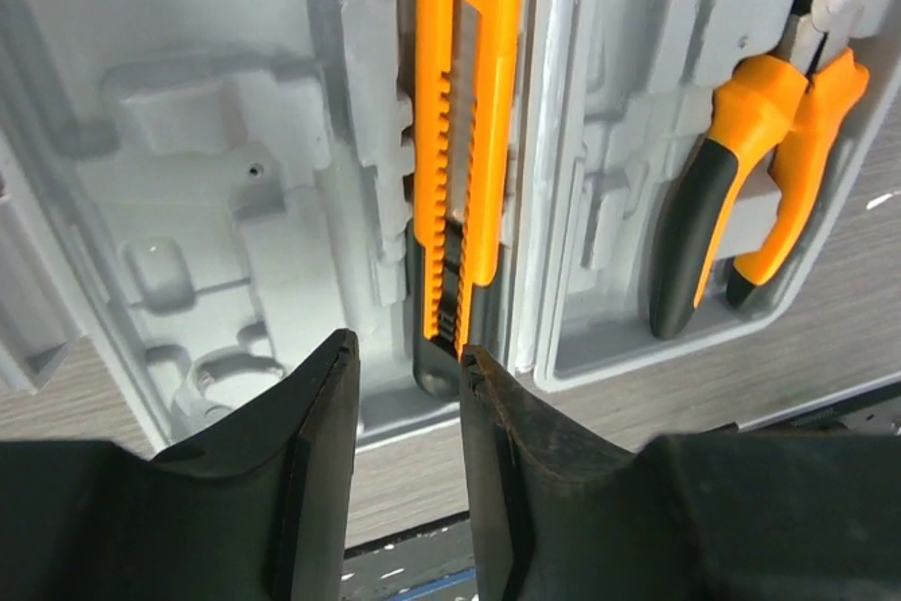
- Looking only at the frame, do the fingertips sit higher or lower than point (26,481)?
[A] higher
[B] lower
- [A]
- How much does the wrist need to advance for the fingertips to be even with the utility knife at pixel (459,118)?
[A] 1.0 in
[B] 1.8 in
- [B]
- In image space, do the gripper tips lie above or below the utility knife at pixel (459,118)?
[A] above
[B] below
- [B]
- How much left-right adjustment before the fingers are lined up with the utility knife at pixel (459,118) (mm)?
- Right 14 mm
